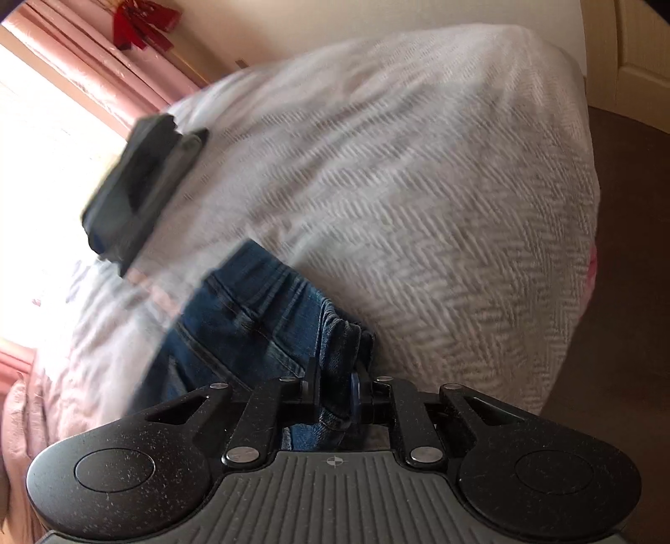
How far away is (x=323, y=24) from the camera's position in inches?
42.13

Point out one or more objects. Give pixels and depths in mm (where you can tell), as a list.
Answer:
- bed cover (418, 188): 201 mm
- red bow (142, 23)
- pink curtain (84, 67)

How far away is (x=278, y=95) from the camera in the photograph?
409 mm

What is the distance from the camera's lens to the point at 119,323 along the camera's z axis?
1.484 ft

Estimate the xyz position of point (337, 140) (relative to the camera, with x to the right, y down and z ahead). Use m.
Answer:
(0.003, -0.147, 0.284)

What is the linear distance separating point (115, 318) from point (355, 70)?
22.10 inches

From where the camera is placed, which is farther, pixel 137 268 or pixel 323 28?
pixel 323 28

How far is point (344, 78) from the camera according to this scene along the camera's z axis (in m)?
0.34

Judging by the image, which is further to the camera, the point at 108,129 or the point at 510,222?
the point at 108,129

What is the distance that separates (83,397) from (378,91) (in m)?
0.76

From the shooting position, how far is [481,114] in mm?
203

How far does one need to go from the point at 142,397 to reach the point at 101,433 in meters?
0.26

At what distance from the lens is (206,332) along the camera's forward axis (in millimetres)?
227

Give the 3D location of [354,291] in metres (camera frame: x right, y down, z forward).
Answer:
(0.013, 0.001, 0.204)

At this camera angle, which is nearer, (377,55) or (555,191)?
(555,191)

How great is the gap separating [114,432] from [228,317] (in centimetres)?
17.0

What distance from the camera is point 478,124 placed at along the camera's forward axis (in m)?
0.20

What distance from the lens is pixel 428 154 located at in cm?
21.0
